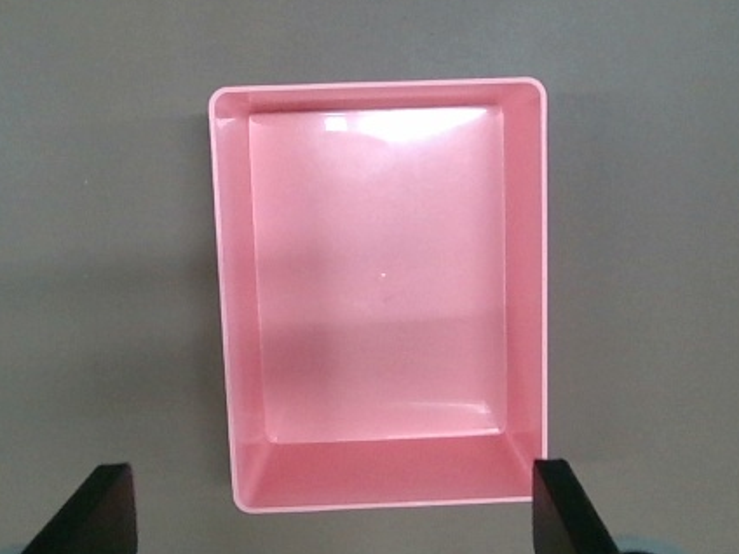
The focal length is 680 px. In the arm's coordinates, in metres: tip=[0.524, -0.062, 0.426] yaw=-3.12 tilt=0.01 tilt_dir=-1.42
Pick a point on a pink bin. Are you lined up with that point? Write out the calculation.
Pink bin: pixel (375, 297)
Spot straight below the gripper: (362, 246)
Gap right in the image ≈ 0.010 m
Gap up in the image ≈ -0.045 m
Image right, in the arm's axes = (cos(yaw), sin(yaw)) = (cos(-3.12), sin(-3.12)) = (-1.000, -0.022)
Image up, in the arm's axes = (-sin(yaw), cos(yaw)) = (0.022, -1.000)
Move = gap right × image right + gap up × image up = 0.010 × (-1.000, -0.022) + (-0.045) × (0.022, -1.000) = (-0.011, 0.045) m
New position = tip + move = (0.524, -0.062) + (-0.011, 0.045) = (0.513, -0.017) m
Length of the move = √((-0.011)² + 0.045²) = 0.046 m
Lined up (within 0.02 m)? 0.046 ≥ 0.02, so no
